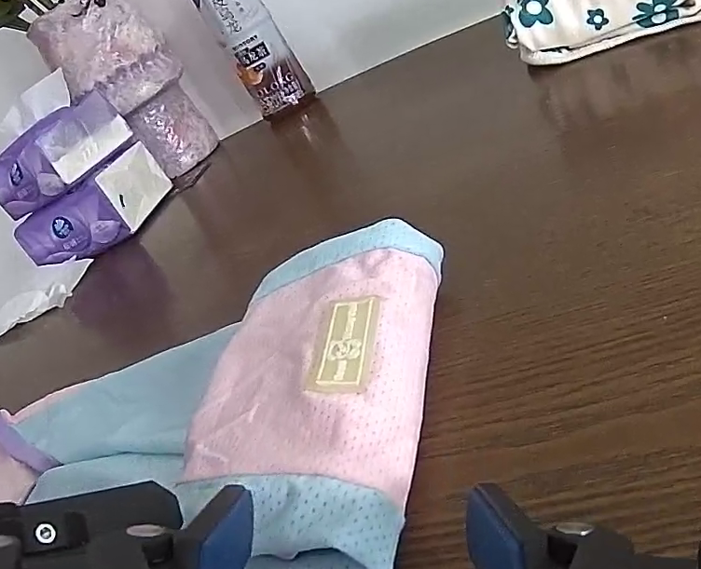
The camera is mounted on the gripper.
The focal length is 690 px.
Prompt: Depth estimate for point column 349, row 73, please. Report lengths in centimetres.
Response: 74.2 centimetres

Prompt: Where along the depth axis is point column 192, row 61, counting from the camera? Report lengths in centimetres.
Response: 76.3 centimetres

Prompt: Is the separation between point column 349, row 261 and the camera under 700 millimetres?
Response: yes

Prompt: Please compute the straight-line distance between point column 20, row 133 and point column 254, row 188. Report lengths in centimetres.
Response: 30.1 centimetres

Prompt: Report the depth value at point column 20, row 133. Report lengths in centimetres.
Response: 67.0 centimetres

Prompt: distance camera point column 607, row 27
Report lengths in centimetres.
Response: 42.4 centimetres

